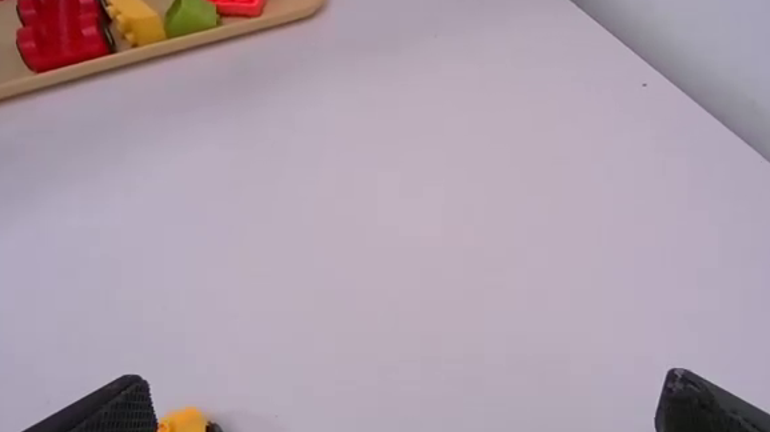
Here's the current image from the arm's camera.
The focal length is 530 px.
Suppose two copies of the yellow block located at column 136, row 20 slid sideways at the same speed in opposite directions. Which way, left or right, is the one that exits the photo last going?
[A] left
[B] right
B
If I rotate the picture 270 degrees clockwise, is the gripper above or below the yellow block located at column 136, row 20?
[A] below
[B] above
B
